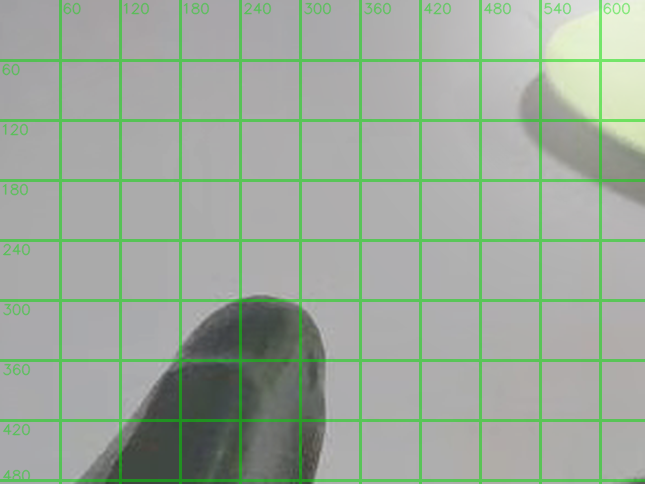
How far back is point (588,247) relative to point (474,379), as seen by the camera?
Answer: about 34 mm
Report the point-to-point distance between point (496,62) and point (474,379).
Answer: about 175 mm
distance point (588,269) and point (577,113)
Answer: about 77 mm
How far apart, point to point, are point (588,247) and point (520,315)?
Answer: about 35 mm
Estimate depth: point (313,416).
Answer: about 99 mm
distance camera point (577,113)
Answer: about 293 mm
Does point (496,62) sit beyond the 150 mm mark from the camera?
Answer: yes
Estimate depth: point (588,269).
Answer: about 237 mm
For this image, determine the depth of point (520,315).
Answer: about 227 mm
